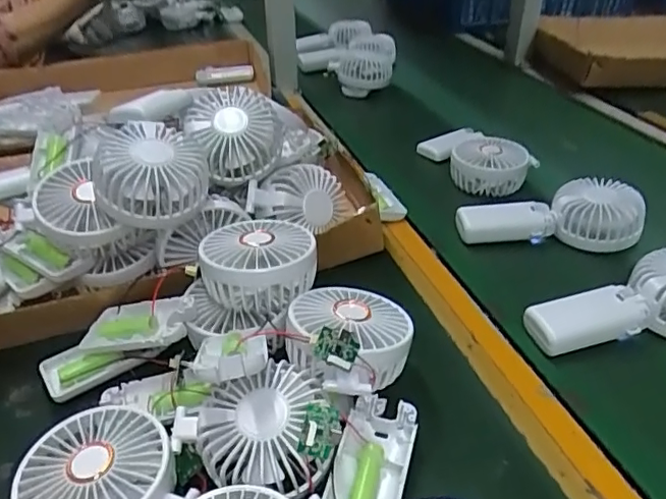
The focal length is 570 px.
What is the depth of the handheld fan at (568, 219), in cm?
57.7
